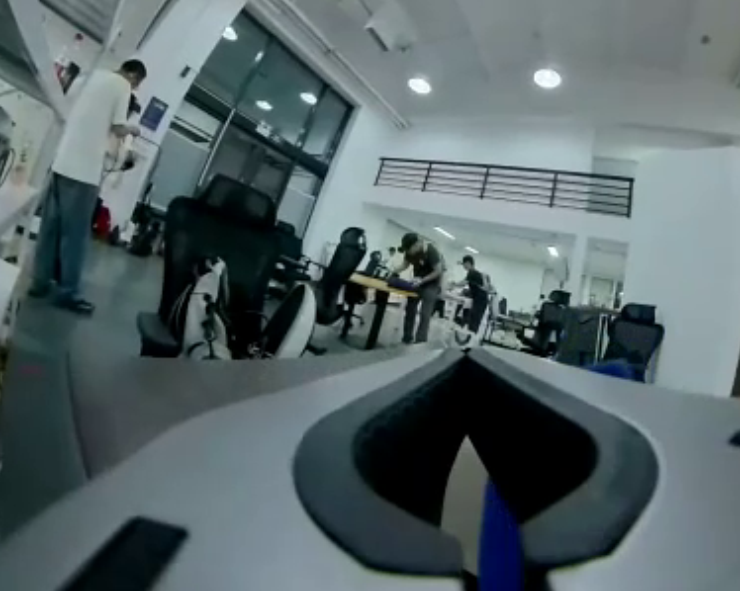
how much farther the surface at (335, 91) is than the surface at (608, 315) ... 365 centimeters
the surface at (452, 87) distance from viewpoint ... 577 centimeters
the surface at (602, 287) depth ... 494 centimeters
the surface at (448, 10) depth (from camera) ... 370 centimeters
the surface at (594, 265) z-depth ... 482 centimeters
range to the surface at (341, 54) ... 488 centimeters
